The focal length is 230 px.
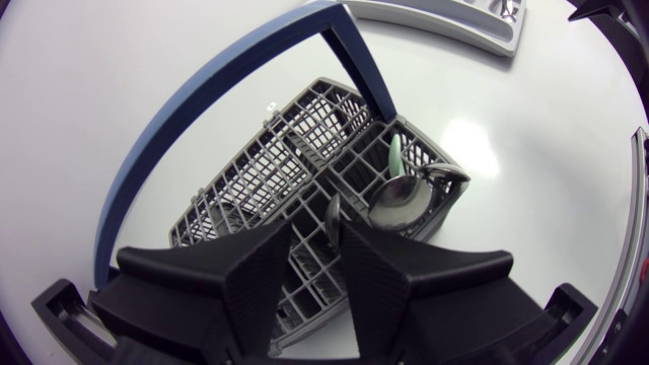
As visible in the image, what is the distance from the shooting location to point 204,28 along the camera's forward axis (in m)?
0.46

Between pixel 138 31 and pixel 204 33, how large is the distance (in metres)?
0.18

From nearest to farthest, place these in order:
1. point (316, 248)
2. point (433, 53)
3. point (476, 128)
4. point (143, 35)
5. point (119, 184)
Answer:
point (119, 184), point (316, 248), point (476, 128), point (433, 53), point (143, 35)

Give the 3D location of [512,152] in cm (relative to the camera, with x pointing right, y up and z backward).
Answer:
(22.7, 1.5, -19.2)

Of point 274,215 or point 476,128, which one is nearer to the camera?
point 274,215

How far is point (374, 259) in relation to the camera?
6.2 cm

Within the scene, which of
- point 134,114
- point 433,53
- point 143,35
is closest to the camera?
point 433,53

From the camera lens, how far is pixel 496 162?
199mm

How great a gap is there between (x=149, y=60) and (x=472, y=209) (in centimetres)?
66.6

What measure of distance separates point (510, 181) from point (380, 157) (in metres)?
0.18

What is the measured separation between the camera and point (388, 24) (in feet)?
1.22

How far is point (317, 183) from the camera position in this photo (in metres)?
0.14

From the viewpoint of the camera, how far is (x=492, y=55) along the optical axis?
249 mm

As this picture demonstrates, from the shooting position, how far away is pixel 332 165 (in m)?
0.14

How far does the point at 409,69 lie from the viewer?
0.30m

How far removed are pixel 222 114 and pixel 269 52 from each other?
44.2 cm

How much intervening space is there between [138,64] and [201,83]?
54.6 cm

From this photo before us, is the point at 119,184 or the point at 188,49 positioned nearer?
the point at 119,184

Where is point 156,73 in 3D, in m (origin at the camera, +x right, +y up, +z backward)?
(-0.389, 0.225, -0.433)

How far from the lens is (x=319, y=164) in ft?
0.49

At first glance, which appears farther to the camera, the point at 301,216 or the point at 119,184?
the point at 301,216

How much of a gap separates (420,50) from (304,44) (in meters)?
0.25

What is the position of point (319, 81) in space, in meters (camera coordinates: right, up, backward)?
(0.004, 0.071, -0.186)
